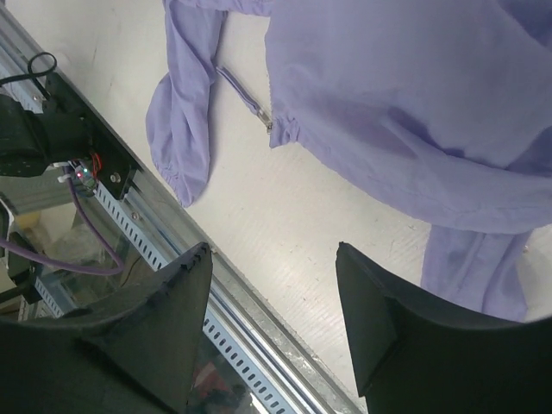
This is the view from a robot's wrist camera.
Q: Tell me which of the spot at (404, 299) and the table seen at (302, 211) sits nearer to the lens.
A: spot at (404, 299)
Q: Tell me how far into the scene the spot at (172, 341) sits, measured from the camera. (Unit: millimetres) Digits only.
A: 91
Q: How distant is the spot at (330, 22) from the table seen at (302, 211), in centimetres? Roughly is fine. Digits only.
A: 16
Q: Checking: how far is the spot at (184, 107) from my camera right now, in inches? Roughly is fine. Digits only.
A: 12
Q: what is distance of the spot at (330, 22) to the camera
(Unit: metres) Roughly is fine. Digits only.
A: 0.20
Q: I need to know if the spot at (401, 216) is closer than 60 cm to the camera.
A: yes
